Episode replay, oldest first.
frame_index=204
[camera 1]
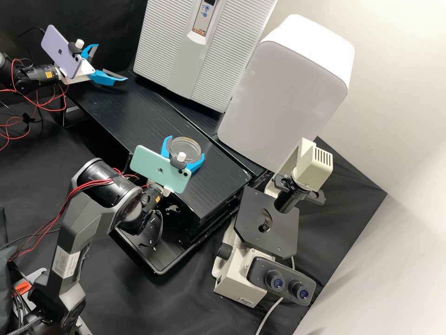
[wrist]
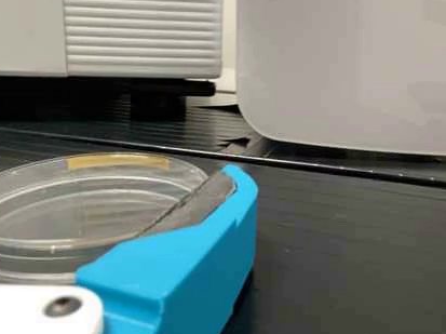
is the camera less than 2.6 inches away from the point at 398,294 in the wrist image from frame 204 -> nope
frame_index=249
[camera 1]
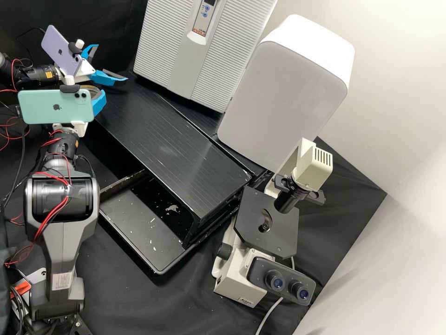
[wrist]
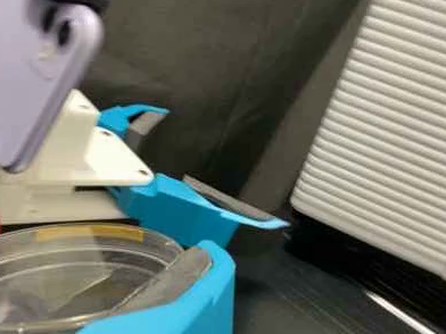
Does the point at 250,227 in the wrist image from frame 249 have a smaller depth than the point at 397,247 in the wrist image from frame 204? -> nope
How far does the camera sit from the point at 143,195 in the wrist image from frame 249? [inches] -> 11.2 inches
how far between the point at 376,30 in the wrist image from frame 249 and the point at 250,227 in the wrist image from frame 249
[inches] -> 6.6 inches
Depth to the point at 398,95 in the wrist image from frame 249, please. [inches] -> 14.3 inches
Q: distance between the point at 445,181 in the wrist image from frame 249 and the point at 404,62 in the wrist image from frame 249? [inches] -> 3.6 inches
